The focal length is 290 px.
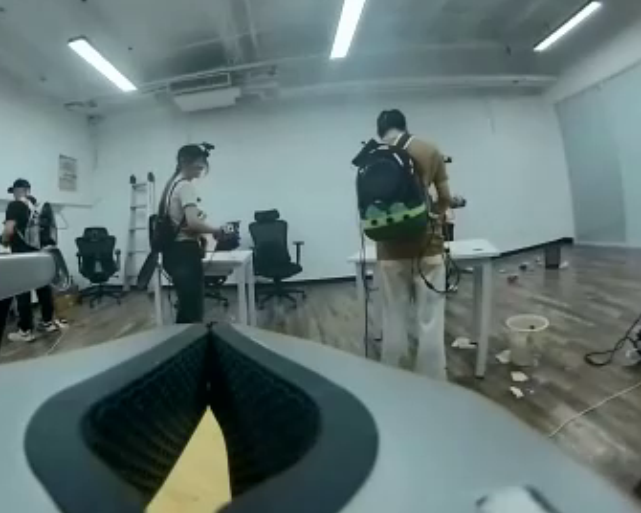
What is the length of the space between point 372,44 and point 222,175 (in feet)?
9.93

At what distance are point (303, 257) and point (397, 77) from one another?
2.99 meters

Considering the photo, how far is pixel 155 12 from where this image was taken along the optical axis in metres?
2.00

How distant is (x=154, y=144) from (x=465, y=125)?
4976 millimetres

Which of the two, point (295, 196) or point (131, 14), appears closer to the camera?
point (131, 14)

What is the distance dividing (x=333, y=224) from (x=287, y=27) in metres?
2.77

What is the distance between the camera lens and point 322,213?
4.24m

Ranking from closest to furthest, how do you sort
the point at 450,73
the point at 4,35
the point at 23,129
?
1. the point at 4,35
2. the point at 23,129
3. the point at 450,73

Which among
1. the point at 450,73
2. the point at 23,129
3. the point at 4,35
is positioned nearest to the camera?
the point at 4,35

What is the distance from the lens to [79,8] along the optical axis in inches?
59.02

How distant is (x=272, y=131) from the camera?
13.111 feet

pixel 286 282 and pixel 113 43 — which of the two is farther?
pixel 286 282

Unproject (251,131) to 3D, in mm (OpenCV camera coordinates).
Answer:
(-946, -1843, 3940)

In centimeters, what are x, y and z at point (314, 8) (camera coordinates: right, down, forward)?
(15.3, -289.1, 276.7)

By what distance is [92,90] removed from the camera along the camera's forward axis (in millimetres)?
2937

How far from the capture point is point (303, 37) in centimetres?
329.9

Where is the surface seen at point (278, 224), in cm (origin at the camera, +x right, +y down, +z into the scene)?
(-52.6, -39.7, 372.5)

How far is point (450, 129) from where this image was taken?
4.39 meters

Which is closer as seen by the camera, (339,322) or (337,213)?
(339,322)

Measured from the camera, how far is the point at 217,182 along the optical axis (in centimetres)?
391.5

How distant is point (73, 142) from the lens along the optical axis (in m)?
3.37

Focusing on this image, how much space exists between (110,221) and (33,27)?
2996 mm

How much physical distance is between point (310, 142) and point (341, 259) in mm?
1751
